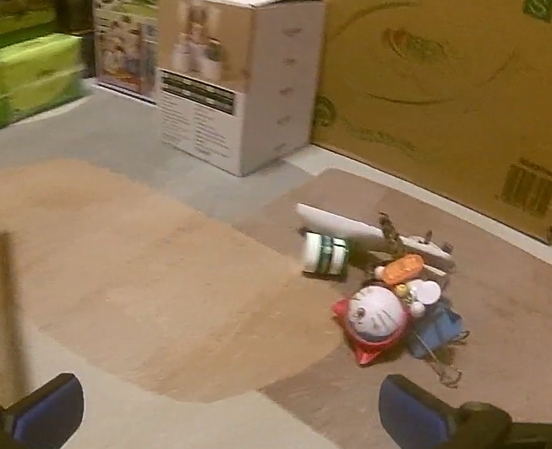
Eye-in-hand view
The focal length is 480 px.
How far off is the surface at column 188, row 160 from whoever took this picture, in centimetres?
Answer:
52.8 centimetres
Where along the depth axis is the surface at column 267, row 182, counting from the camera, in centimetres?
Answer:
50.7 centimetres
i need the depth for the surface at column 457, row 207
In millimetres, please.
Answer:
516 millimetres
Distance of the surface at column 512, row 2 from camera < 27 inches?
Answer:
Yes
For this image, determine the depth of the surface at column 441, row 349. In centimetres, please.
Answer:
33.7 centimetres
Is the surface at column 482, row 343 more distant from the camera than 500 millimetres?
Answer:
No
